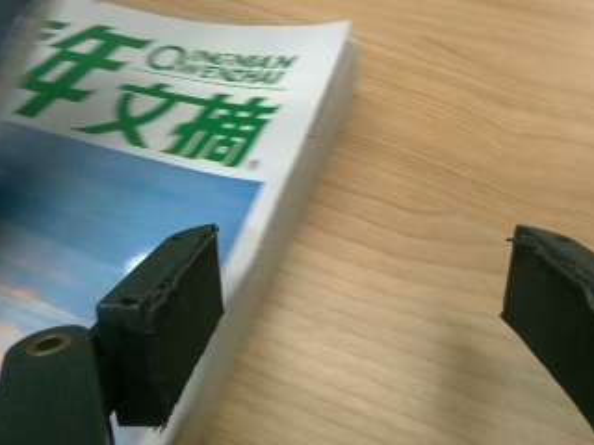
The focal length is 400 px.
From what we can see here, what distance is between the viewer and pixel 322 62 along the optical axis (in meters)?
0.143

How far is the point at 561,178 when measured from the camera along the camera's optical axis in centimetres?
14.1

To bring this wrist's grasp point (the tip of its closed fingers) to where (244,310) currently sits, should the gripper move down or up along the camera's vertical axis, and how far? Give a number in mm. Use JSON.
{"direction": "down", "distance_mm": 19}

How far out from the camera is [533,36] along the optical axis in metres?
0.183

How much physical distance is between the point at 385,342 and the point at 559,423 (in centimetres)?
5.0

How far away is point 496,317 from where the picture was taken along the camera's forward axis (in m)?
0.118

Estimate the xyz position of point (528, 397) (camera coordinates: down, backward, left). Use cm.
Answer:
(4.8, -10.6, -6.4)

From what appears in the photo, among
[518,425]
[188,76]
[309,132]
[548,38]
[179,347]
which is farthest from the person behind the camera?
[548,38]

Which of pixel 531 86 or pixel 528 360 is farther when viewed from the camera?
pixel 531 86

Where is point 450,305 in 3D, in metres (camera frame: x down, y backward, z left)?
(0.026, -0.121, -0.047)

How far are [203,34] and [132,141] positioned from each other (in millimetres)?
60

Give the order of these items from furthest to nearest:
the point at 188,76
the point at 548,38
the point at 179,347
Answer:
1. the point at 548,38
2. the point at 188,76
3. the point at 179,347

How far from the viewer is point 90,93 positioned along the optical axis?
0.506 ft

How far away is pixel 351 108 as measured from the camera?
0.167 metres

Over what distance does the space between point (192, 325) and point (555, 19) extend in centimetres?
22.1

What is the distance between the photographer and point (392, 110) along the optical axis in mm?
165

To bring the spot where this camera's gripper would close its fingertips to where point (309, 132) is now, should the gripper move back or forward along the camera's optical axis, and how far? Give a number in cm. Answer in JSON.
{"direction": "forward", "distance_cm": 1.9}

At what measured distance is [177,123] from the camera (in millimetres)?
143

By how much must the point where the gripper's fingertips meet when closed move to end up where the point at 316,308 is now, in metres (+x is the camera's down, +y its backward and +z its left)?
(0.020, -0.013, 0.012)

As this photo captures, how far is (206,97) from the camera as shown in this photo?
14.8 centimetres

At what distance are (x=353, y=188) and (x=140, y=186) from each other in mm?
71

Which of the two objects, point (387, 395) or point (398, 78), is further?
point (398, 78)

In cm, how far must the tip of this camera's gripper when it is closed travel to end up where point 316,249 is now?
2.6

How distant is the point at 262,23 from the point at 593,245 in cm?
17.5

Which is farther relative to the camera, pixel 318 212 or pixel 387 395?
pixel 318 212

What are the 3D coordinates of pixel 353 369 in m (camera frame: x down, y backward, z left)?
(0.042, -0.114, -0.016)

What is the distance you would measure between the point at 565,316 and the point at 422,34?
0.527ft
